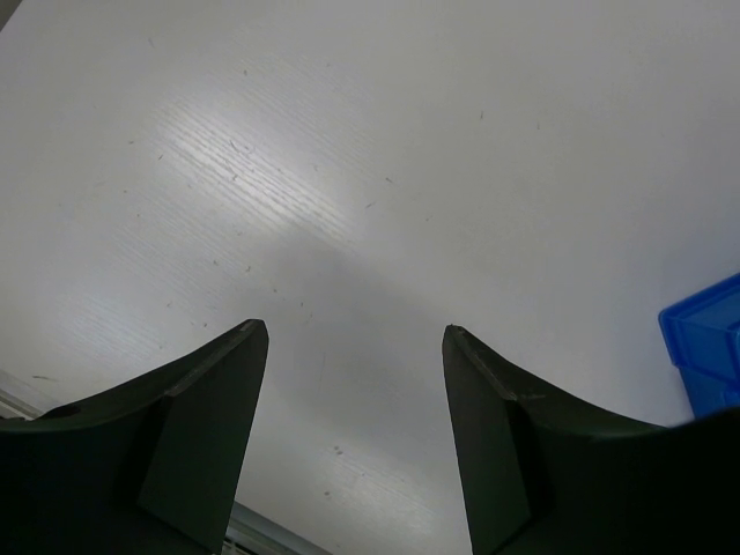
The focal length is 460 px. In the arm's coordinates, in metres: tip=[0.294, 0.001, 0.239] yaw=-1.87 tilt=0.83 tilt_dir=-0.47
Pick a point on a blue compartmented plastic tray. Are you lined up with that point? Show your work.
Blue compartmented plastic tray: pixel (700, 326)
Where the gripper would land if lowered straight down: (312, 282)
Gap right in the image ≈ 0.319 m
Gap up in the image ≈ -0.036 m
Image right, in the arm's axes = (cos(yaw), sin(yaw)) = (cos(-1.87), sin(-1.87)) = (-0.295, -0.956)
Image up, in the arm's axes = (-sin(yaw), cos(yaw)) = (0.956, -0.295)
Move = gap right × image right + gap up × image up = 0.319 × (-0.295, -0.956) + (-0.036) × (0.956, -0.295) = (-0.129, -0.294) m
New position = tip + move = (0.294, 0.001) + (-0.129, -0.294) = (0.165, -0.293) m
Distance to move = √((-0.129)² + (-0.294)²) = 0.321 m
Lined up (within 0.02 m)? 0.321 ≥ 0.02, so no
